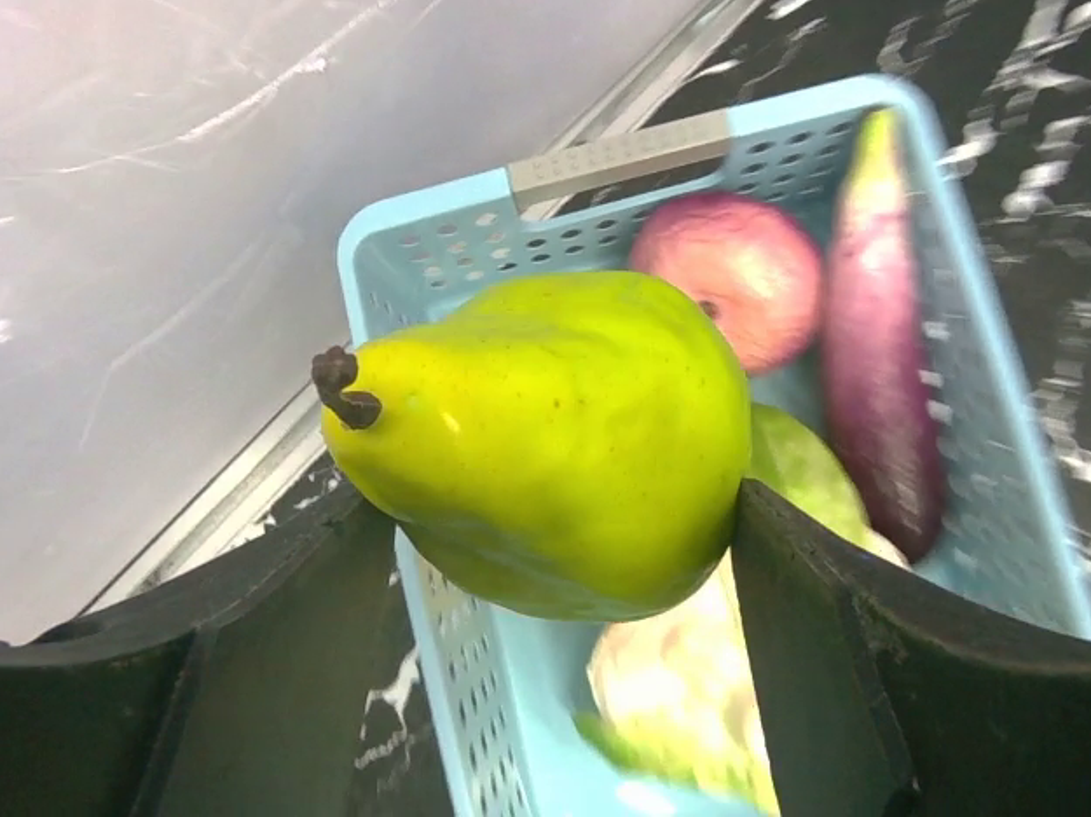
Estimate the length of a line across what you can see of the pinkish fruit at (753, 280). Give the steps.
Physical size ≈ 7.6 cm
Edge pixels: (667, 204), (816, 336)
Apparent size = √((816 - 667)² + (336 - 204)²) = 199 px
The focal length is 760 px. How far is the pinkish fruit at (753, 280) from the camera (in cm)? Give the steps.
Depth = focal length × physical size / apparent size = 760 × 7.6 / 199 = 29.0 cm
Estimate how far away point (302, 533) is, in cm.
10.7
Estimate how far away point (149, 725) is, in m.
0.060
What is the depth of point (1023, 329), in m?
0.332
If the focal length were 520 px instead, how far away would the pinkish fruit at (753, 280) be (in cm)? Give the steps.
Depth = focal length × physical size / apparent size = 520 × 7.6 / 199 = 19.9 cm
